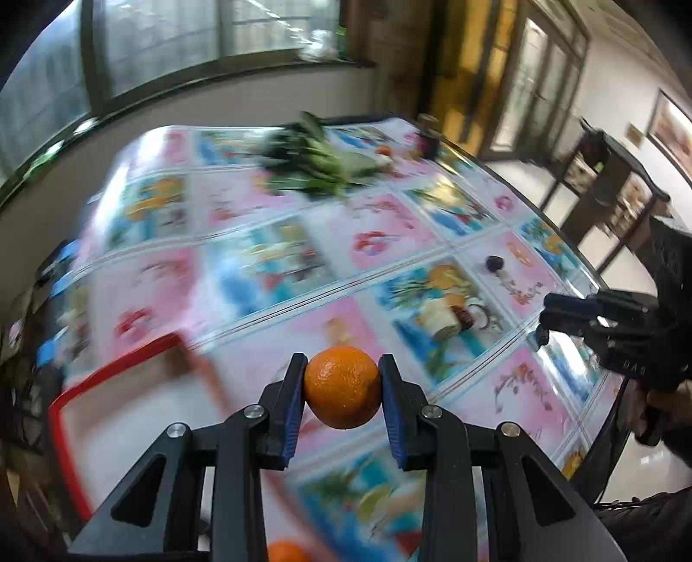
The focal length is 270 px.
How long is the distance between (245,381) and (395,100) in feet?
5.366

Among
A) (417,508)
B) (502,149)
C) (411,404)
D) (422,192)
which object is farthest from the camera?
(502,149)

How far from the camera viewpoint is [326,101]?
111.0 cm

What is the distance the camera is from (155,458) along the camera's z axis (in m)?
0.051

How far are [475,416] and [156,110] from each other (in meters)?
1.360

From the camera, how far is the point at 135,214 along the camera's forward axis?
10.76 inches

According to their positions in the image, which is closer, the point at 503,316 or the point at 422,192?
the point at 503,316

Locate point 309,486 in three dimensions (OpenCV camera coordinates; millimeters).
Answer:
(-27, 155, 170)

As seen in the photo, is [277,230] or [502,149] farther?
[502,149]

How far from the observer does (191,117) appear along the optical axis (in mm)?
832

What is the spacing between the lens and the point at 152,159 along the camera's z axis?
0.320 meters

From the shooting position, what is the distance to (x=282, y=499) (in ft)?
0.529

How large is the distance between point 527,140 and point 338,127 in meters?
3.162

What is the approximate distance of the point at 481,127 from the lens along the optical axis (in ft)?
4.214

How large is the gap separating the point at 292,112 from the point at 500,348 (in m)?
1.318

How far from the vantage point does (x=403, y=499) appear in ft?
0.541

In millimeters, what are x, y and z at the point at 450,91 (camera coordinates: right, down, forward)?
(561, -1048, 1012)
